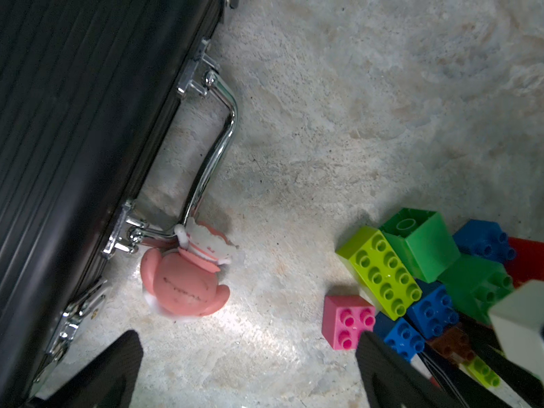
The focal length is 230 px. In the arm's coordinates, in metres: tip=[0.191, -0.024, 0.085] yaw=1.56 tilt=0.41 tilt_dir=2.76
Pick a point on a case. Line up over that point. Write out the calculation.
Case: at (32, 158)
Going straight down, the gripper lands at: (232, 270)
Error right in the image ≈ -0.084 m
Error up in the image ≈ 0.069 m
Image right, in the arm's axes = (cos(yaw), sin(yaw)) = (cos(1.56), sin(1.56)) = (0.011, 1.000)
Image up, in the arm's axes = (-sin(yaw), cos(yaw)) = (-1.000, 0.011)
Move = error right * image right + error up * image up = -0.084 * (0.011, 1.000) + 0.069 * (-1.000, 0.011) = (-0.070, -0.083) m
Target = tip + move = (0.191, -0.024) + (-0.070, -0.083) = (0.121, -0.107) m
Length of the move = sqrt((-0.070)^2 + (-0.083)^2) = 0.109 m
Lined up before the move (within 0.02 m)? 0.109 >= 0.02, so no
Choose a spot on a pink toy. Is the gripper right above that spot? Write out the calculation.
Pink toy: at (184, 283)
Going straight down, the gripper lands at: (232, 270)
Error right in the image ≈ -0.030 m
Error up in the image ≈ 0.008 m, ignoring height (the point only appears below the landing spot because of the viewpoint)
Image right, in the arm's axes = (cos(yaw), sin(yaw)) = (cos(1.56), sin(1.56)) = (0.011, 1.000)
Image up, in the arm's axes = (-sin(yaw), cos(yaw)) = (-1.000, 0.011)
Move = error right * image right + error up * image up = -0.030 * (0.011, 1.000) + 0.008 * (-1.000, 0.011) = (-0.008, -0.030) m
Target = tip + move = (0.191, -0.024) + (-0.008, -0.030) = (0.183, -0.054) m
Length of the move = sqrt((-0.008)^2 + (-0.030)^2) = 0.031 m
Lined up (within 0.02 m)? 0.031 >= 0.02, so no
